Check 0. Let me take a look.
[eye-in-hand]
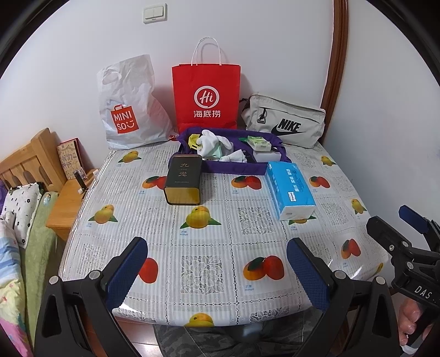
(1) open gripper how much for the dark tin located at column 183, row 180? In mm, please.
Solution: 78
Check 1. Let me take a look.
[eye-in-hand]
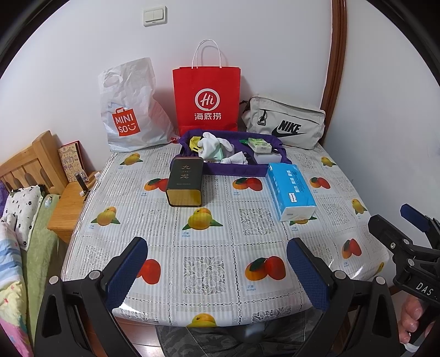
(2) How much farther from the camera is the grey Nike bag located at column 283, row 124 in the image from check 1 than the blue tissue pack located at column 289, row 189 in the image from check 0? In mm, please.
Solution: 206
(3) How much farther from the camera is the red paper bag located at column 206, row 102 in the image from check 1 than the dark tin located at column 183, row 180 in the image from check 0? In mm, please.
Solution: 162
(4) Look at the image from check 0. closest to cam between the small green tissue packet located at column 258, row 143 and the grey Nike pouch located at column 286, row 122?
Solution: small green tissue packet
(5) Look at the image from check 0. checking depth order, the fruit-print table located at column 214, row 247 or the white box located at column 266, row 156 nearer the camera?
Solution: fruit-print table
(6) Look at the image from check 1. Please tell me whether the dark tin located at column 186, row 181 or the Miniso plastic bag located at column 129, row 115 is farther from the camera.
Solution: Miniso plastic bag
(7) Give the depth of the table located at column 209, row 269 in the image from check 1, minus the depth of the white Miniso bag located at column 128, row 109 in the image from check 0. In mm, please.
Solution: -127
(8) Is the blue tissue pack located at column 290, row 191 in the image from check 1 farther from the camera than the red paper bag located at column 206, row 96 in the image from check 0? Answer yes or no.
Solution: no
